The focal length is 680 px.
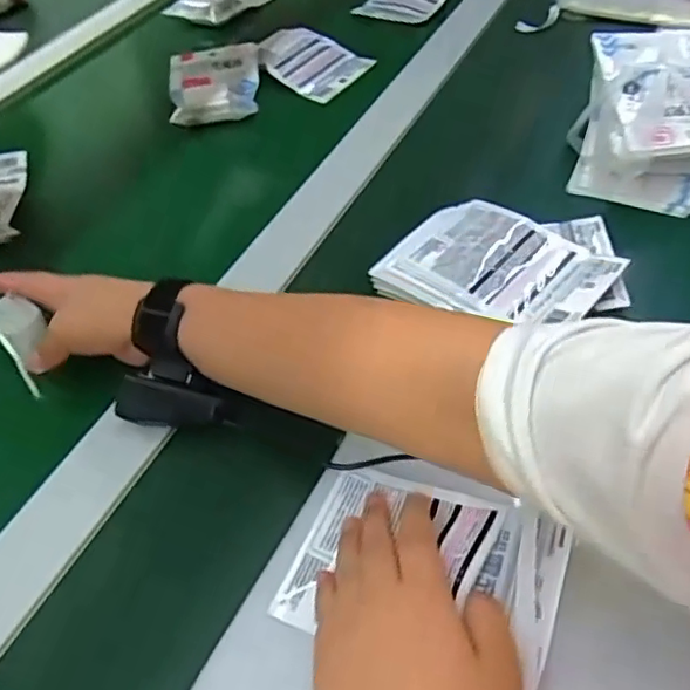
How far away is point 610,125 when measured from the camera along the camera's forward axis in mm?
547

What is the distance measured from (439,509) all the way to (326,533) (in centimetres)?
6.6

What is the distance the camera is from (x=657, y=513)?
256 millimetres

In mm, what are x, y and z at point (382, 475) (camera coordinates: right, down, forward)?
(23, 77, 412)

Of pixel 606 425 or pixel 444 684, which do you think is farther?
pixel 444 684

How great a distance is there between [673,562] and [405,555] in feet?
0.410

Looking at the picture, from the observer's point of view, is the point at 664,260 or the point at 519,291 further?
the point at 664,260

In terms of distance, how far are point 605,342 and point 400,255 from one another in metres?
0.258

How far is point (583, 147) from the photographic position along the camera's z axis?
60.1 cm

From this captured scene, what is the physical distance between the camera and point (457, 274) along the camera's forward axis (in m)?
0.507

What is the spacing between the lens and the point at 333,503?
40.7 cm

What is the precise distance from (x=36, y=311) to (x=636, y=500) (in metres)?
0.408

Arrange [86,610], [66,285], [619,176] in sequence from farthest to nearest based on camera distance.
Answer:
[619,176], [66,285], [86,610]

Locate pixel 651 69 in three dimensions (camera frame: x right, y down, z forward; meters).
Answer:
(0.261, -0.234, 0.561)

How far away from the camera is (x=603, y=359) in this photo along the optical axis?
0.914 ft

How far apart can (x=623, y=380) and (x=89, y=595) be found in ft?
1.049

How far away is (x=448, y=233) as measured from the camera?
53.4 centimetres

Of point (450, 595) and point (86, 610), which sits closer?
point (450, 595)

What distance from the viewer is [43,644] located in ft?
1.273

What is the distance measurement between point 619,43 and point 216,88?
15.79 inches

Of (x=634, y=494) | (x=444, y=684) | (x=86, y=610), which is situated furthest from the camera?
(x=86, y=610)

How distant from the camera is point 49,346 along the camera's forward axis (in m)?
0.471

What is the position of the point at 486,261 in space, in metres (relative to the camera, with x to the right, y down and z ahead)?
(0.107, -0.064, 0.510)
